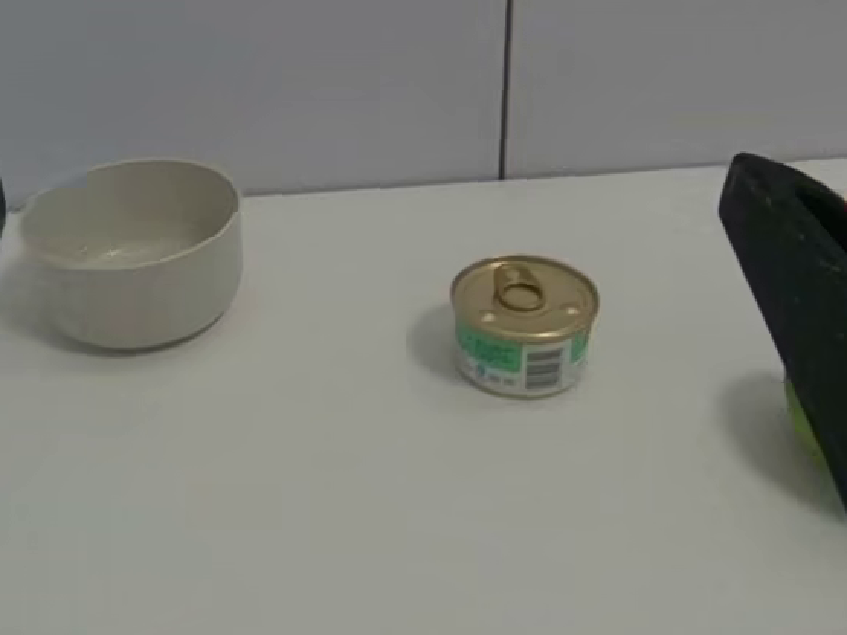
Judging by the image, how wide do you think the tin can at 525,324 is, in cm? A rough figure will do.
6
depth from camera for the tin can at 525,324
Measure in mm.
434
